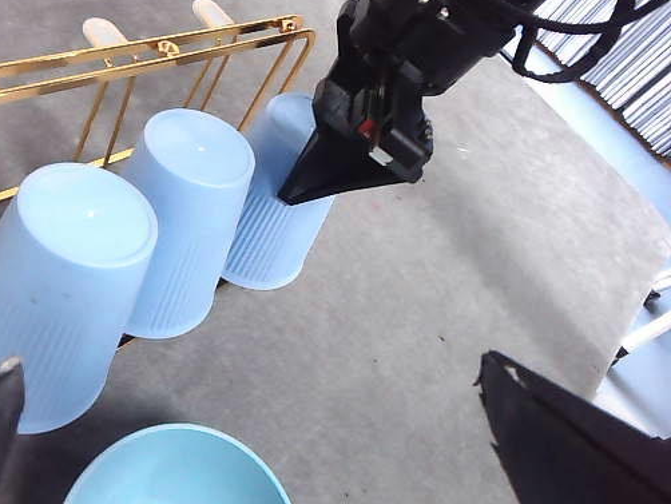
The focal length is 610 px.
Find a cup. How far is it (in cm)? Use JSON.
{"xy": [48, 293], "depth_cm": 22.0}
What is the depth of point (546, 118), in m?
0.849
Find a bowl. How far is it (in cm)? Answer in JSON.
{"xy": [177, 484], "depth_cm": 31.7}
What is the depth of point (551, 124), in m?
0.840
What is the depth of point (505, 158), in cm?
73.0
